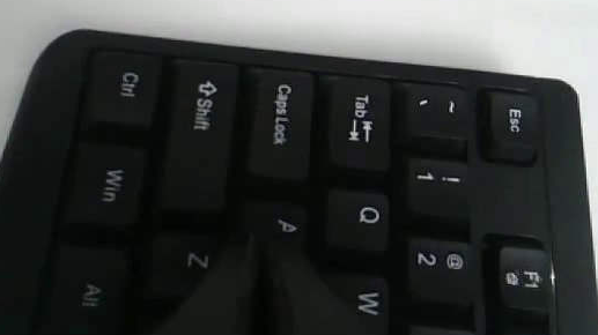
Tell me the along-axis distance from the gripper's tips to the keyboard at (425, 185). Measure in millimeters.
21
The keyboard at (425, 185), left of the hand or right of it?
right
